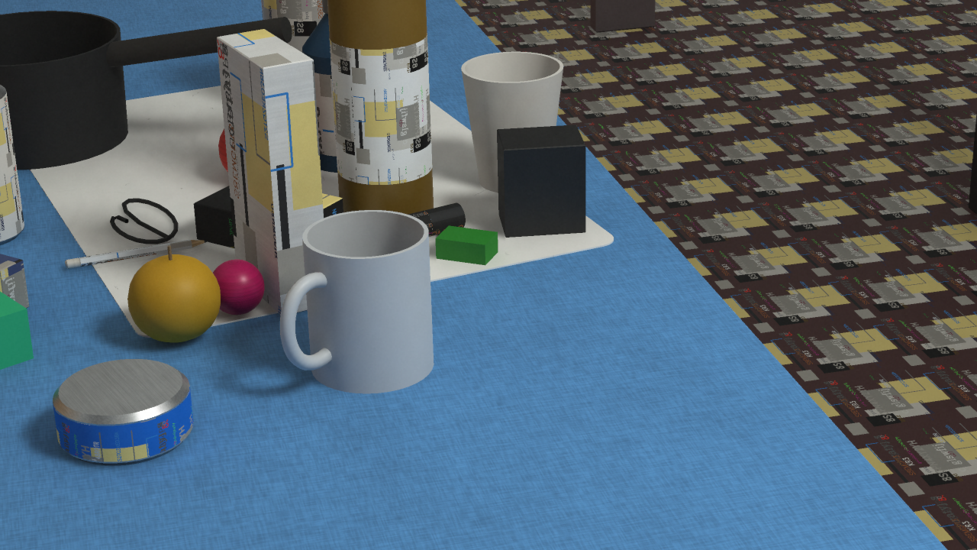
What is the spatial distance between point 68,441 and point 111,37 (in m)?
0.647

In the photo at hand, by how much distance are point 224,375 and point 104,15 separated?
0.919 m

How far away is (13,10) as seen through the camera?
6.882 ft

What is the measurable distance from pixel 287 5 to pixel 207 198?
10.98 inches

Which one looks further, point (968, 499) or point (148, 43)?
point (968, 499)

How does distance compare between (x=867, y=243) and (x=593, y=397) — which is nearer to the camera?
(x=593, y=397)

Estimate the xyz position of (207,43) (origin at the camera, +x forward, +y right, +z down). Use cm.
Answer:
(160.6, -24.2, -19.9)

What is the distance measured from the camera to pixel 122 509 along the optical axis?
3.616 ft

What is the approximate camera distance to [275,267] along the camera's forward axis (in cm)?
132.7

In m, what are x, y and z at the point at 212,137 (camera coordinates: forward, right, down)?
(1.689, -0.250, -0.124)

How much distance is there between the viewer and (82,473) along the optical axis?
44.97 inches

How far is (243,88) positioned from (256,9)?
795 mm

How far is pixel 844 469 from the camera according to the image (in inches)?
44.29

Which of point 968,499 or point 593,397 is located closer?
point 593,397

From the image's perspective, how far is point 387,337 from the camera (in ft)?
3.986

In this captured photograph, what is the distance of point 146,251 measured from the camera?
144.1cm

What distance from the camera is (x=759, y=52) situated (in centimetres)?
462.4
